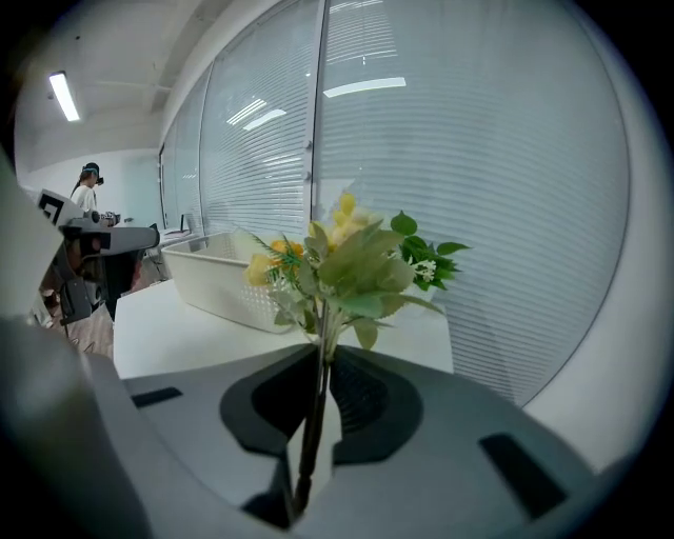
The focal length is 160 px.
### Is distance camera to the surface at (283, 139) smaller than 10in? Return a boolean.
false

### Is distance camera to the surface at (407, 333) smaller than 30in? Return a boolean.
true

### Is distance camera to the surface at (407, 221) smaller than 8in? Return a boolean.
false

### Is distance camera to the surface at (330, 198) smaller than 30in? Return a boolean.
true

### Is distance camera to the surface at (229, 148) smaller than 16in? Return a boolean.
false

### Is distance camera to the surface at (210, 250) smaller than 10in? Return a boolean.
false

